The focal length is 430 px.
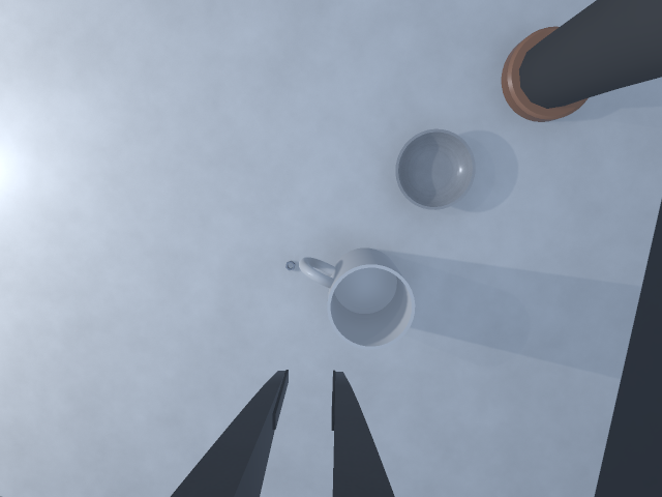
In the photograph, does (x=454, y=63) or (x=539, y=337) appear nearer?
(x=454, y=63)

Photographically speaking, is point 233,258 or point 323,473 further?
point 323,473

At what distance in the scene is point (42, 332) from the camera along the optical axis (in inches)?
19.84

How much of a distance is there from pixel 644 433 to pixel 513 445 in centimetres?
112.3

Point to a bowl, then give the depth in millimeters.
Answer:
(435,169), 463 millimeters

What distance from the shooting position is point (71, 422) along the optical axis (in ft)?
1.703

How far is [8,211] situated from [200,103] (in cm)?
25.1

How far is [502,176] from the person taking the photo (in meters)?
0.467

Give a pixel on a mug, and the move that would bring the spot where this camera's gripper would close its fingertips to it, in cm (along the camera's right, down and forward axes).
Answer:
(364,297), offset (4.6, 0.7, 32.3)

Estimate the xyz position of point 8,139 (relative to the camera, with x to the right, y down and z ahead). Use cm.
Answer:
(-35.5, -12.0, 47.3)

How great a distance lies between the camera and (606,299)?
1.584ft

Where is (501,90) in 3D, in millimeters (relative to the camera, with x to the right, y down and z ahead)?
(180, -167, 454)

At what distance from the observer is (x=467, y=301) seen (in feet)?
1.598

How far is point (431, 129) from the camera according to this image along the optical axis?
1.450 ft

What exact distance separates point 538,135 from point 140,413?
0.555 meters

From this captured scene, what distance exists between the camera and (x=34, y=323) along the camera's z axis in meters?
0.502

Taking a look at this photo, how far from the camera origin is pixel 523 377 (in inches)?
19.60

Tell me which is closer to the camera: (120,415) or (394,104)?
(394,104)

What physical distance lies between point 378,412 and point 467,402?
4.12 inches
